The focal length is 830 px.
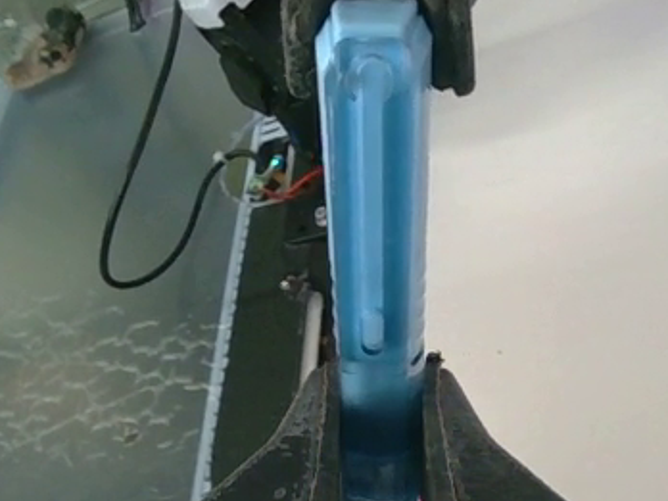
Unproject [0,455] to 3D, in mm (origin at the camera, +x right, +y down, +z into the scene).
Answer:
(-243, 151, 618)

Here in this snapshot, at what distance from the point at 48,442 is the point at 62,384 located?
0.05 m

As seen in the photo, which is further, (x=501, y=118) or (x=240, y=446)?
(x=501, y=118)

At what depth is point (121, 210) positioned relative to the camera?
720mm

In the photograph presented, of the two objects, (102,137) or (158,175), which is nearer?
(158,175)

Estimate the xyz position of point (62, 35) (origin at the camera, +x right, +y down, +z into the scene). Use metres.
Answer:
(-0.283, -0.225, 0.901)

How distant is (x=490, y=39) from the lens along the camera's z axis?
0.63m

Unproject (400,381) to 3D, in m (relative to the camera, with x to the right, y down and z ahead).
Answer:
(0.010, 0.019, 0.121)

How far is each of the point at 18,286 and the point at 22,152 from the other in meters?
0.19

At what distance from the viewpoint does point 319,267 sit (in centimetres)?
56.9

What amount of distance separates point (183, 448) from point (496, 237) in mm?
243

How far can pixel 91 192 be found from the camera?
0.76 metres

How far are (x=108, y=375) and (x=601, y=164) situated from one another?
37.5cm

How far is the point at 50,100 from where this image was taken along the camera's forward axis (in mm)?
885

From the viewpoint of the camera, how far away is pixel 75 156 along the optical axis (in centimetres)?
80.3

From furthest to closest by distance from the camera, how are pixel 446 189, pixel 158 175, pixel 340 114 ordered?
pixel 158 175
pixel 446 189
pixel 340 114

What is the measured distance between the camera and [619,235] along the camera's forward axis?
479 millimetres

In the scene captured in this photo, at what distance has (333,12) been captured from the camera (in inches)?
4.27

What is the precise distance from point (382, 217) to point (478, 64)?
534 millimetres

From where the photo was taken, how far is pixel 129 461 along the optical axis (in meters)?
0.56

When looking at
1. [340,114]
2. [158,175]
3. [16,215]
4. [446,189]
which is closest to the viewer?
[340,114]

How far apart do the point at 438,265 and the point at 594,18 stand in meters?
0.22

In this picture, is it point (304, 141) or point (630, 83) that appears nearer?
point (630, 83)
